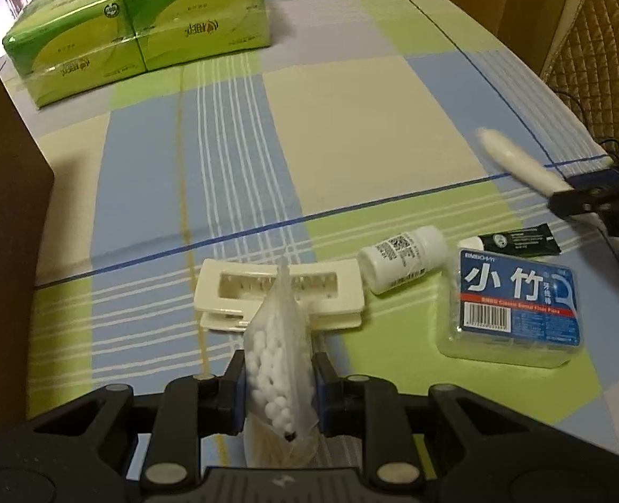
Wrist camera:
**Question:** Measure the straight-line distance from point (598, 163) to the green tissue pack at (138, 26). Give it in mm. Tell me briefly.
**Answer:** Approximately 450 mm.

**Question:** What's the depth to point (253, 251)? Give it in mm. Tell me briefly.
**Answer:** Looks like 246 mm.

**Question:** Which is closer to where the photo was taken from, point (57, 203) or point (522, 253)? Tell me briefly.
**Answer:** Point (522, 253), I think.

